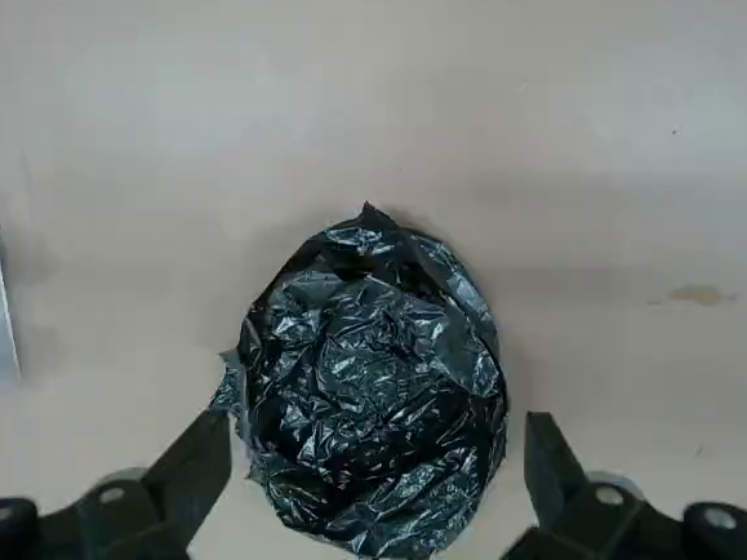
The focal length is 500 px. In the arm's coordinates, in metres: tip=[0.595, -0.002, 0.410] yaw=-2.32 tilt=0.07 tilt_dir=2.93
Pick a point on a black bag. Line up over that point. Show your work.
Black bag: pixel (363, 386)
Spot straight below the gripper: (391, 249)
Gap right in the image ≈ -0.037 m
Gap up in the image ≈ -0.179 m
Image right, in the arm's axes = (cos(yaw), sin(yaw)) = (cos(-2.32), sin(-2.32)) = (-0.681, -0.732)
Image up, in the arm's axes = (-sin(yaw), cos(yaw)) = (0.732, -0.681)
Move = gap right · image right + gap up · image up = -0.037 · (-0.681, -0.732) + (-0.179) · (0.732, -0.681) = (-0.106, 0.149) m
Goal = tip + move = (0.595, -0.002) + (-0.106, 0.149) = (0.489, 0.147) m
Distance to move = √((-0.106)² + 0.149²) = 0.183 m
Lined up already (within 0.02 m)? 0.183 ≥ 0.02, so no
